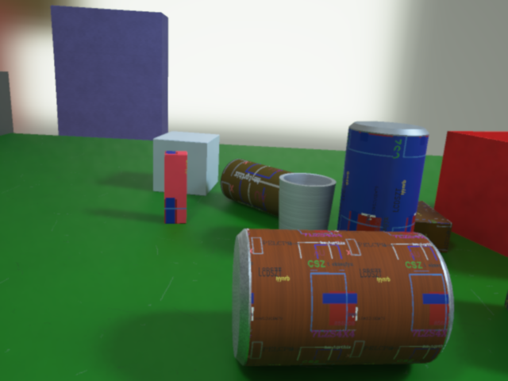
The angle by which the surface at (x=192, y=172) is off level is 90 degrees.
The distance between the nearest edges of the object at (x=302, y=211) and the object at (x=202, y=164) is 158 mm.
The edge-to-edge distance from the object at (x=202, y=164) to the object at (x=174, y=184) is 93 mm.
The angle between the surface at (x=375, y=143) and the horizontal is 90 degrees.
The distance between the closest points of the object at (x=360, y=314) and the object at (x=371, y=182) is 72 mm.
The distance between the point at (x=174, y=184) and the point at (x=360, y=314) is 277 mm.
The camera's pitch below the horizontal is 15 degrees.
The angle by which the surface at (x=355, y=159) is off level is 90 degrees.
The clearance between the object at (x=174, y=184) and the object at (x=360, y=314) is 186 mm.
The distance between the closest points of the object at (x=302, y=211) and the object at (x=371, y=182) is 6 mm.
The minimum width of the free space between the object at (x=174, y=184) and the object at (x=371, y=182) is 158 mm.
